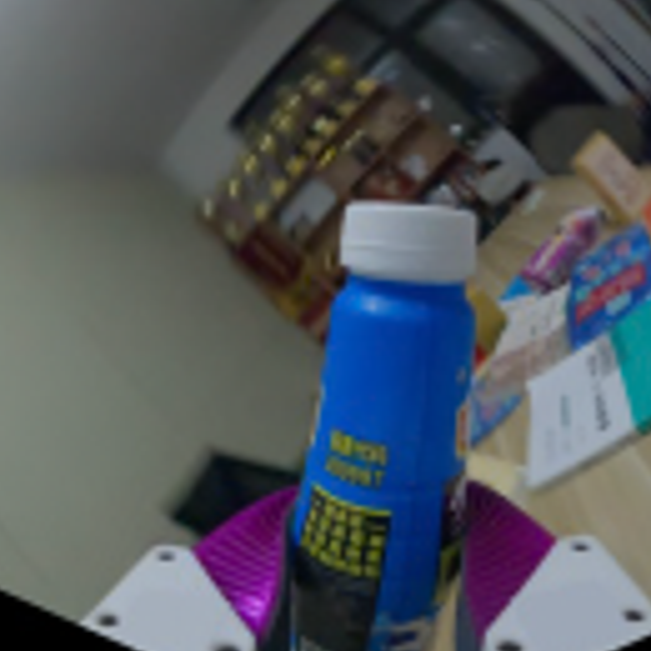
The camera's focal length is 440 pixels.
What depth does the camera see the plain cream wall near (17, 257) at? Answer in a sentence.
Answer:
The distance from the camera to the plain cream wall near (17, 257) is 1.885 m.
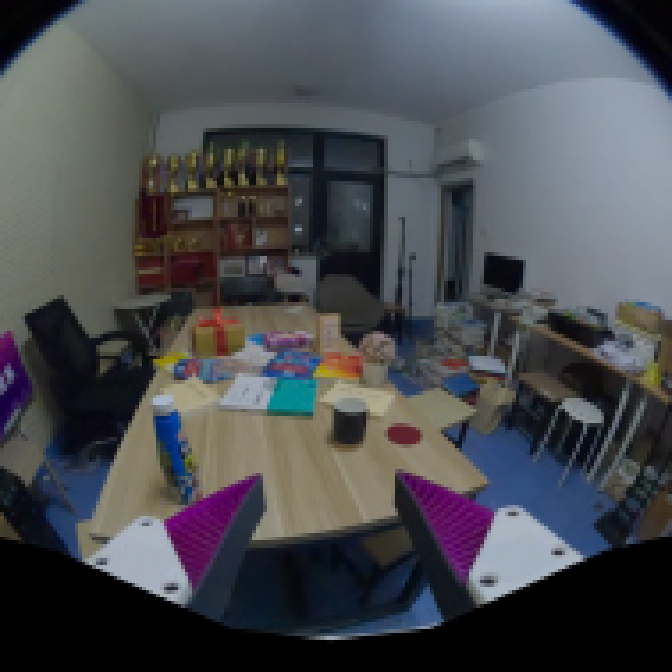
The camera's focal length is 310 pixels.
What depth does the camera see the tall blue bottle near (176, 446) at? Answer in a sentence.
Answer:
The distance from the camera to the tall blue bottle near (176, 446) is 0.456 m.
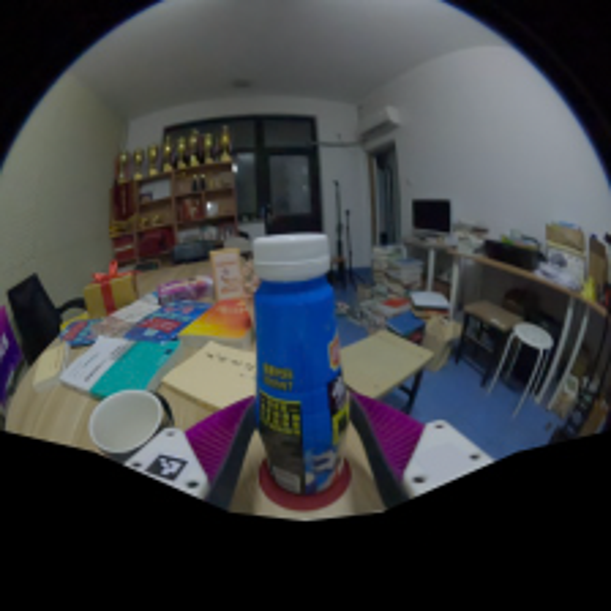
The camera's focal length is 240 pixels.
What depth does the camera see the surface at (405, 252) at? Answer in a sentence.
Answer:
The distance from the camera to the surface at (405, 252) is 2.311 m.
